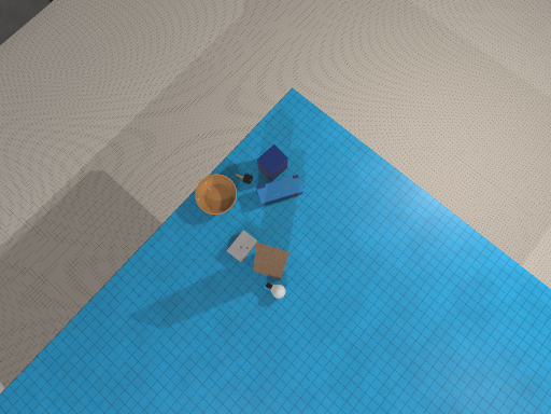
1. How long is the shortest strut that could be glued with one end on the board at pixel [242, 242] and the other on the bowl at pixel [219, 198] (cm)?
About 5.6 cm
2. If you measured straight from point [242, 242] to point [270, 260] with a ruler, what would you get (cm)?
About 10.6 cm
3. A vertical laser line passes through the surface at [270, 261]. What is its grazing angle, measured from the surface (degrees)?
About 17 degrees
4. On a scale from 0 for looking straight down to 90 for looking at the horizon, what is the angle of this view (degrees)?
About 13 degrees
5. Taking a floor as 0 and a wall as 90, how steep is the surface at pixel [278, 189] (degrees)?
About 0 degrees
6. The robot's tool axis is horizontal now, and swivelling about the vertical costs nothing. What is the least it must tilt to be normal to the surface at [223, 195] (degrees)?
About 90 degrees
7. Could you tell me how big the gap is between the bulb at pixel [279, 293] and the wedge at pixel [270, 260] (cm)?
About 1.5 cm
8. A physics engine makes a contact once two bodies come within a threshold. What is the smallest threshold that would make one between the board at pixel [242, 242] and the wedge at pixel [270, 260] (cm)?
About 1.5 cm
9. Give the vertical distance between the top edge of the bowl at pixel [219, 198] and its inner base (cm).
About 2.3 cm
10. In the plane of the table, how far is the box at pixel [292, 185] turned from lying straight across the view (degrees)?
About 17 degrees
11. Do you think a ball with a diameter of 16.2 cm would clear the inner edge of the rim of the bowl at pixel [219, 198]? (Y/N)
N
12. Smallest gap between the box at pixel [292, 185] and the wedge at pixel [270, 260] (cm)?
About 10.3 cm
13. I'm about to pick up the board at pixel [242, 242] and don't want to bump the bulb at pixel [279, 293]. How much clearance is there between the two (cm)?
About 7.3 cm
